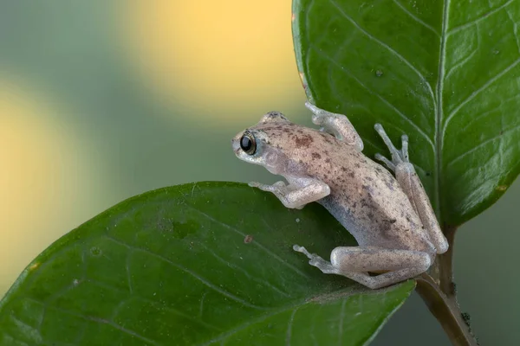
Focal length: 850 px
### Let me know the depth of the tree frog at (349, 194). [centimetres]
11.6

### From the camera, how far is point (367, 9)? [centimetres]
10.6

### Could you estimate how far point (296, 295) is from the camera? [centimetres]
10.1

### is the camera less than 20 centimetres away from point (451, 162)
yes

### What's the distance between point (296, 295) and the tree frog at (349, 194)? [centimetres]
2.1

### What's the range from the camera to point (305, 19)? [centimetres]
10.5

